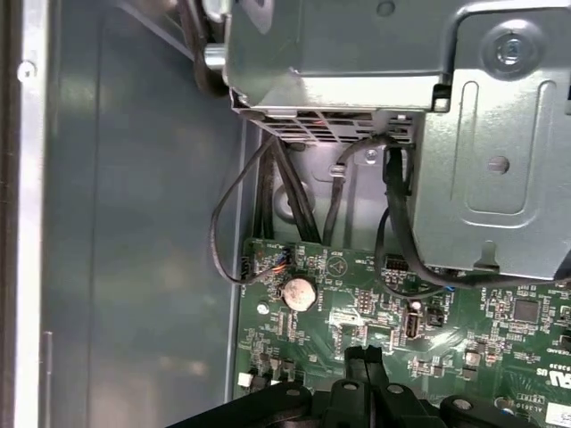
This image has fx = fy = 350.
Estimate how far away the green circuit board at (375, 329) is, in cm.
19.5
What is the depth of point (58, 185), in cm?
9.4
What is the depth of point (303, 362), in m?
0.220
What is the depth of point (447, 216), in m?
0.119
